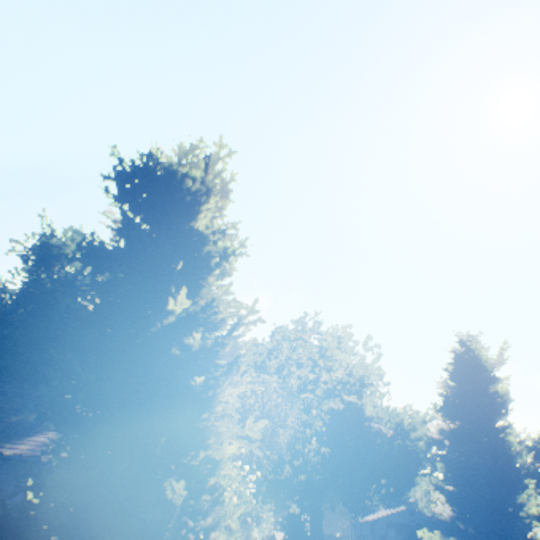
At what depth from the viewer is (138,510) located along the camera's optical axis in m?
10.9

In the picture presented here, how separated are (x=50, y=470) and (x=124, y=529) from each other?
2.12 m

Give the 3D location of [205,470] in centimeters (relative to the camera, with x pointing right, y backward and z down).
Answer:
(-157, -1208, 501)

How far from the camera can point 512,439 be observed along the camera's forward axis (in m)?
24.2

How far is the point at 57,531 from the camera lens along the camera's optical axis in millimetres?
11746

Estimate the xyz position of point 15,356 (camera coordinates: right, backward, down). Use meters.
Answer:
(-16.17, -33.41, 5.82)

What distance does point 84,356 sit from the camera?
13727 mm

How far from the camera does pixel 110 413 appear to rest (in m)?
12.3

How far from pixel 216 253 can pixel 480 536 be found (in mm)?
20101

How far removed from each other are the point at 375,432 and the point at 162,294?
155 feet

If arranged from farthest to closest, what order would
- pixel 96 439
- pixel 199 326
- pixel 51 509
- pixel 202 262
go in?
pixel 202 262, pixel 199 326, pixel 96 439, pixel 51 509

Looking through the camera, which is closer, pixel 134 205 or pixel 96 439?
pixel 96 439

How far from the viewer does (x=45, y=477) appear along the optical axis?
32.0 ft

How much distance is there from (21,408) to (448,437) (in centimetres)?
2113

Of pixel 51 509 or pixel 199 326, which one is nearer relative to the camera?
pixel 51 509

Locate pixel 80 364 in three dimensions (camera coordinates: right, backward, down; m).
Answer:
(-4.71, -12.91, 2.46)

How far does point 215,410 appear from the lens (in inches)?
516

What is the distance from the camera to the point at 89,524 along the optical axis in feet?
37.9

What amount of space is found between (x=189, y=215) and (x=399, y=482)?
50.1m

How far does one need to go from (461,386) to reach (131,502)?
21.1 metres

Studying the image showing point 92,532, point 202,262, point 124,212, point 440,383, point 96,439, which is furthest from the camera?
point 440,383

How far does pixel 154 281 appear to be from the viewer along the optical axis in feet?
45.0

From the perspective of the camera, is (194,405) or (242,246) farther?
(242,246)
